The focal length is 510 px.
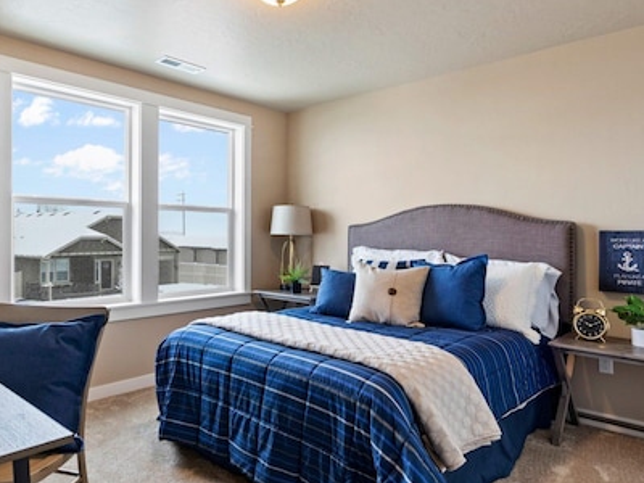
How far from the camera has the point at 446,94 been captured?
3.95 m

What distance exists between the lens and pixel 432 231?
3949 millimetres

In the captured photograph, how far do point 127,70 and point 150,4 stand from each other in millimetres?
1157

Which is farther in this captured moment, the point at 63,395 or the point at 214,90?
the point at 214,90

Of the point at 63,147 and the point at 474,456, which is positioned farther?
the point at 63,147

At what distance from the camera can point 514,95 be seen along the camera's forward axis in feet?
12.0

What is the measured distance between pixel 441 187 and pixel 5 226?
122 inches

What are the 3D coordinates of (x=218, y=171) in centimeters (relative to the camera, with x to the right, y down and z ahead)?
(-96, -64, 454)

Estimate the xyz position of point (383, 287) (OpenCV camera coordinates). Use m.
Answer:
(0.36, 0.27, 3.14)

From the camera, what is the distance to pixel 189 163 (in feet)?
14.1

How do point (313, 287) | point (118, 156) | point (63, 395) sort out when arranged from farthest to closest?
point (313, 287) → point (118, 156) → point (63, 395)

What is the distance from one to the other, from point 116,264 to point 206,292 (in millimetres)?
911

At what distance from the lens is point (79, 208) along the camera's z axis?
139 inches

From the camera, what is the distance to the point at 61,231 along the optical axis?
11.3 ft

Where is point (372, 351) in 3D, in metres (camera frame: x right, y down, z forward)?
(0.22, 0.49, 2.33)

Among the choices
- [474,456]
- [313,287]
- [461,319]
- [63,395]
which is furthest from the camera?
[313,287]

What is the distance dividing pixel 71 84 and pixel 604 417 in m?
4.04

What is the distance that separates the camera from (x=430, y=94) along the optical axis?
13.2 ft

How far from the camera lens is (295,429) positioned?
2.19 m

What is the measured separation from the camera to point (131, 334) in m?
3.72

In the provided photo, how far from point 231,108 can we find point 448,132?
73.8 inches

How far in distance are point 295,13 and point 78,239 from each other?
2.19m

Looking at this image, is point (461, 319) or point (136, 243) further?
point (136, 243)
